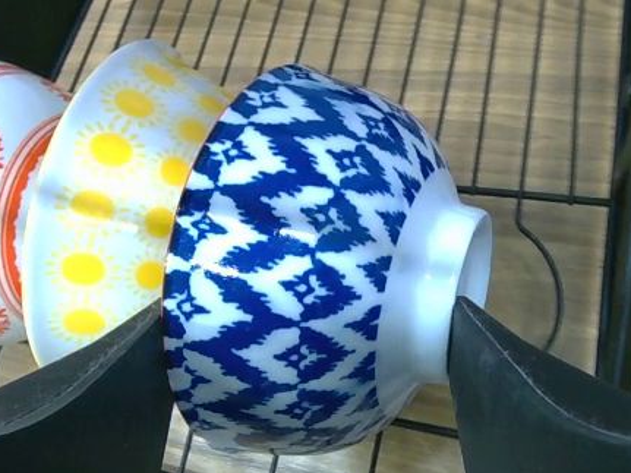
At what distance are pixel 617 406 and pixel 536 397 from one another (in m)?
0.011

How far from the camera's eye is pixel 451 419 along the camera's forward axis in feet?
0.706

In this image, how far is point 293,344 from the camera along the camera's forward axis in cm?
12.1

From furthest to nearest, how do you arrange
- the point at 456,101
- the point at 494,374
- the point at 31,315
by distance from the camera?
the point at 456,101 → the point at 31,315 → the point at 494,374

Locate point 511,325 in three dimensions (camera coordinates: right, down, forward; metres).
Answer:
(0.076, 0.035, 0.221)

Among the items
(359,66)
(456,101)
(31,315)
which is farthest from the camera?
(359,66)

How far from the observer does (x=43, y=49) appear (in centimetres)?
30.0

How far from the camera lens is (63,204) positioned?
14.9 cm

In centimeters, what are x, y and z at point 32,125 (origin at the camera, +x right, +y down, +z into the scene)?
(-9.8, -3.9, 20.1)

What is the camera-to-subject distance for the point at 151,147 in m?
0.158

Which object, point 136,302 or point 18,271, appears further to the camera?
point 18,271

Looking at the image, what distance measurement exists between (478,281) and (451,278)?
0.020 metres

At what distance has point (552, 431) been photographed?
74 millimetres

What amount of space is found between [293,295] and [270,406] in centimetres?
2.8

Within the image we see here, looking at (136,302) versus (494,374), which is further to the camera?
(136,302)

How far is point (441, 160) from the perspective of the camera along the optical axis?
0.505 ft

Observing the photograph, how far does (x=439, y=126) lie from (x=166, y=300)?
0.172 m

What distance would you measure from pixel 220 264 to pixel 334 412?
0.044m

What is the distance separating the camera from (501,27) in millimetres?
269

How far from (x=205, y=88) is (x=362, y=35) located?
0.446ft

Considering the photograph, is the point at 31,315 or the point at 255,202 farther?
the point at 31,315

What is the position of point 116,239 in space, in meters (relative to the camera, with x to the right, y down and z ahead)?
(-0.052, 0.001, 0.153)

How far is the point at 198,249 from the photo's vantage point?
0.120 m
